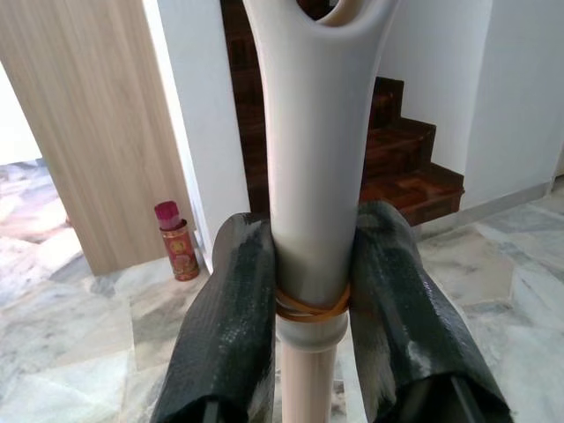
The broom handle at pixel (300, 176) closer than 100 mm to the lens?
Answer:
Yes.
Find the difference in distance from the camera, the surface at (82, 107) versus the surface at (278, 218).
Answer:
About 1098 mm.
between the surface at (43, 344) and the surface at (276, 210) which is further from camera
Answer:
The surface at (43, 344).
